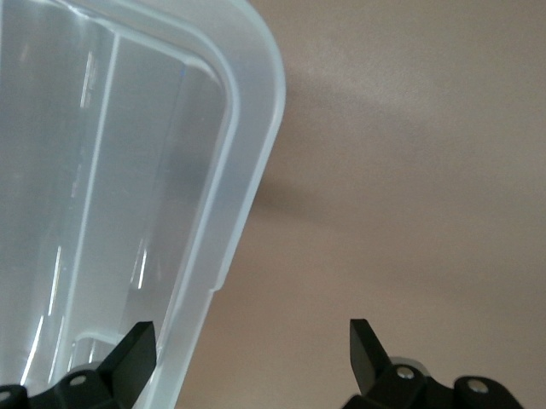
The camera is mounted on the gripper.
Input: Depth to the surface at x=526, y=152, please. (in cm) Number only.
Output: 29.6
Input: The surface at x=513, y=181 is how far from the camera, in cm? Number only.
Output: 30.5
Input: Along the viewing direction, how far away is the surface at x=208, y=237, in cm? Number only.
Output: 17.5
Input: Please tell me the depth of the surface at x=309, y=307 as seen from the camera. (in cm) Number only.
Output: 35.7
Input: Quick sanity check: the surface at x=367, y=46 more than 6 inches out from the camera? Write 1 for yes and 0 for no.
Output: 1
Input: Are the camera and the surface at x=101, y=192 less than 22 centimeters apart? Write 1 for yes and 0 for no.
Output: 0
